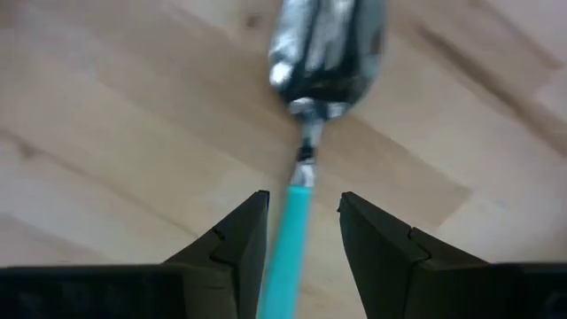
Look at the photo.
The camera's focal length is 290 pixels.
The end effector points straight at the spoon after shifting 0.005 meters to the right and 0.056 meters up.
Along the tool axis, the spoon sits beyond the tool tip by 0.017 meters.
